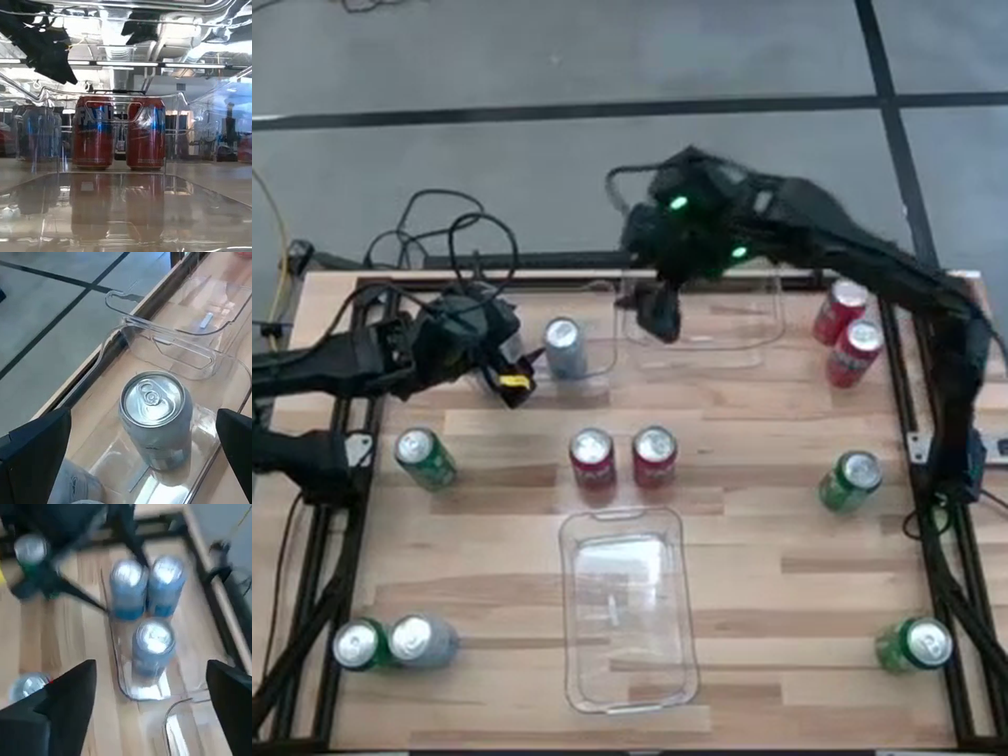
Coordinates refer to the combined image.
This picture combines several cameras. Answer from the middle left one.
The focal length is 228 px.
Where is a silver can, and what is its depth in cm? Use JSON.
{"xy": [155, 416], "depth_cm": 18.3}
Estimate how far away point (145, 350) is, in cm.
38.8
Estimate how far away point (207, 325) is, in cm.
38.8
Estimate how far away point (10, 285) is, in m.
2.460
